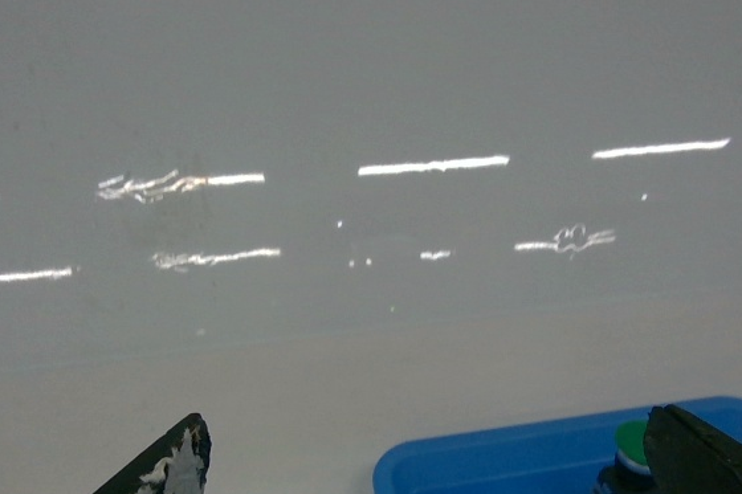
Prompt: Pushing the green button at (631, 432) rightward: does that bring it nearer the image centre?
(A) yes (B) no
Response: (B)

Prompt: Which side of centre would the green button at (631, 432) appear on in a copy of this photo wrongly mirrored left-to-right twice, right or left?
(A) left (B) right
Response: (B)

